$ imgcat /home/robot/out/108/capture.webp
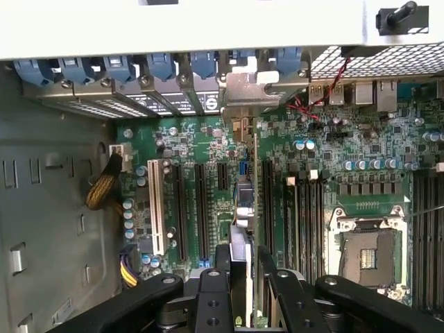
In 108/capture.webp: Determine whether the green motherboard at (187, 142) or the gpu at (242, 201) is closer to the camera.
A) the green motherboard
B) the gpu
B
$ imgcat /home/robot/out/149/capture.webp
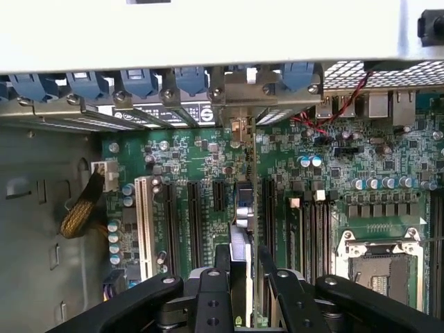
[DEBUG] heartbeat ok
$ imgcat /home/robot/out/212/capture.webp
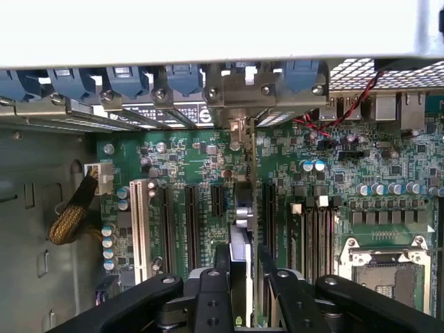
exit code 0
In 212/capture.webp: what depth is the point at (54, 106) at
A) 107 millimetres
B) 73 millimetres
A
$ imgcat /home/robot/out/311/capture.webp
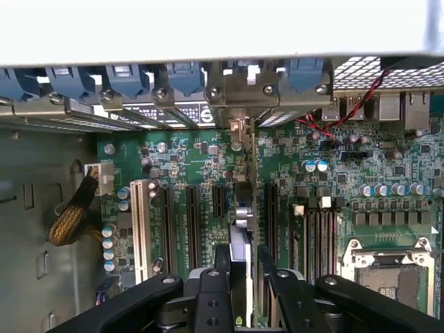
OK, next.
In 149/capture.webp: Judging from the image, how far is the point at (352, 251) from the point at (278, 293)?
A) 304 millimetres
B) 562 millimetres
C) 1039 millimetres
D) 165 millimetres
D
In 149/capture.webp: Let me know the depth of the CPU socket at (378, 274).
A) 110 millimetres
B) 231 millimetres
B
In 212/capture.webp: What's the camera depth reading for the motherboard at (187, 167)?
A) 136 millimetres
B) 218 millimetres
B
